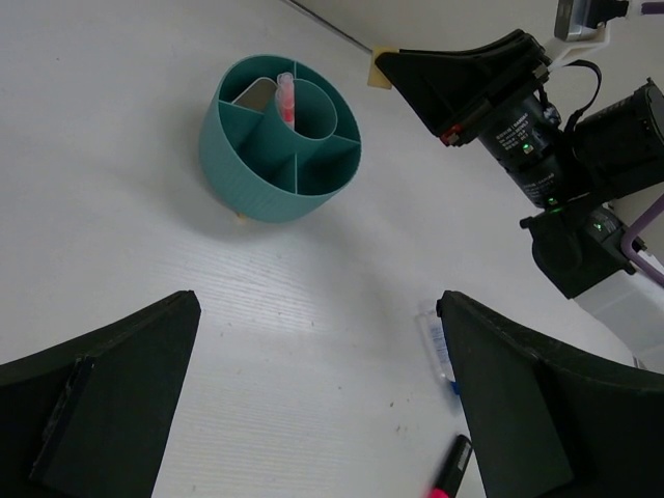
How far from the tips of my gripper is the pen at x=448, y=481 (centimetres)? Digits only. 40.5
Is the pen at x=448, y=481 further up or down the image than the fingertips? down
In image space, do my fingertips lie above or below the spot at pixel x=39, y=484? above
